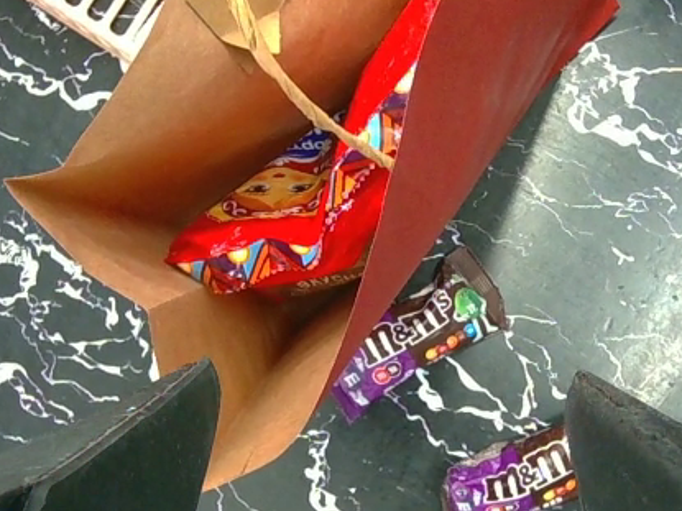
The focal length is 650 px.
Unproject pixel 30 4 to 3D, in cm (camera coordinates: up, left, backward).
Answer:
(19.8, 24.5, -54.4)

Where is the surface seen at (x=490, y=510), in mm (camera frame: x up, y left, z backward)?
(-162, -95, -394)

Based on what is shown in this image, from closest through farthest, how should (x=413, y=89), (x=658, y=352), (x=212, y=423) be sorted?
(x=212, y=423), (x=413, y=89), (x=658, y=352)

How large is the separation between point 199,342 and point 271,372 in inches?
2.64

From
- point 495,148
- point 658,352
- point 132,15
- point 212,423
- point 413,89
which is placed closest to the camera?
point 212,423

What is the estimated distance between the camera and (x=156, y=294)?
222 mm

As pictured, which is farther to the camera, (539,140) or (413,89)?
(539,140)

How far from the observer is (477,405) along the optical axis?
0.428 m

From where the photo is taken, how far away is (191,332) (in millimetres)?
237

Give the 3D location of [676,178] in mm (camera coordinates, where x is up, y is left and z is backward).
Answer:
(52, -223, -414)

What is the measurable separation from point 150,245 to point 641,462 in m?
0.218

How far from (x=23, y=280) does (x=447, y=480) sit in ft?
1.170

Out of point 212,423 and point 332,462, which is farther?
point 332,462

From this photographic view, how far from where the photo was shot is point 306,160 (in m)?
0.354

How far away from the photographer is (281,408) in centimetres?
22.9

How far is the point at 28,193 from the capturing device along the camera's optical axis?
19.6 centimetres

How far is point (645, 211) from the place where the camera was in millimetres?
416

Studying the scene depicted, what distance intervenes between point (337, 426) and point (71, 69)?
13.54 inches

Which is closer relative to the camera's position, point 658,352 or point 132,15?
point 658,352

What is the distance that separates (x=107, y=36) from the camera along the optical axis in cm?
51.3

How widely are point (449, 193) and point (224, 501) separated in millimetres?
315

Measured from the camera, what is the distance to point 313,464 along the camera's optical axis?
1.475ft

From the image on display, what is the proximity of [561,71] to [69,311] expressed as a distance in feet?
1.314
